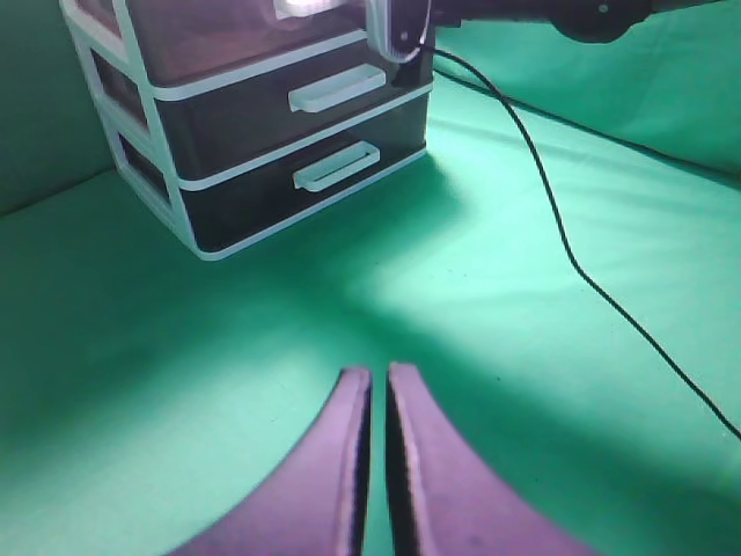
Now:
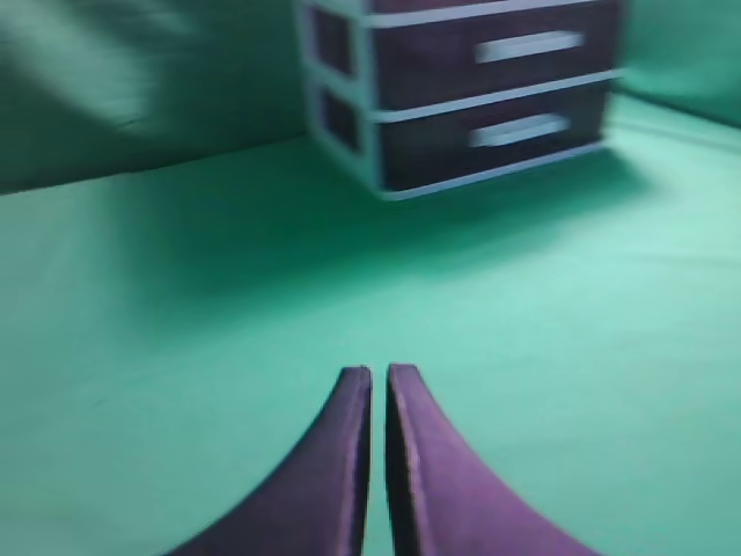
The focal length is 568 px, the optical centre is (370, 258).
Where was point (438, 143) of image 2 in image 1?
[256, 194]
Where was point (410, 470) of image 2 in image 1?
on the gripper
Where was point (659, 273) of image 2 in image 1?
[470, 322]
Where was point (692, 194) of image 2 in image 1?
[500, 212]
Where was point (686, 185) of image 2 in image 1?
[494, 201]
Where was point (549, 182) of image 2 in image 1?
[373, 211]
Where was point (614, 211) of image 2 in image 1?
[432, 244]
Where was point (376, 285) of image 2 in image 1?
[207, 384]
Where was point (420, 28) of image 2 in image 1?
[212, 94]
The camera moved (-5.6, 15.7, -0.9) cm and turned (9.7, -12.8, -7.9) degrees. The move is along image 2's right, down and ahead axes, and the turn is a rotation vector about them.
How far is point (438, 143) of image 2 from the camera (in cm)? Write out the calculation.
Same point in image 1: (256, 194)
Lens distortion: small
Corrected for the turn = (256, 194) rotated by (-9.7, 12.8, 7.9) degrees = (388, 285)
Disparity in y = 285 - 143 = 142 px
Pixels from centre = 285 - 258 = 27 px
Depth = (focal length × move down - pixels from centre × move ahead) / disparity = (568 × 15.7 - 27 × (-0.9)) / 142 = (8917.6 - (-24.3)) / 142 = 8941.9 / 142 = 63.0 cm
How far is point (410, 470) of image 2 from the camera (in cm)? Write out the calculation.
Same point in image 1: it moves with the camera, so can't triangulate
Estimated depth ≈ 7.8 cm
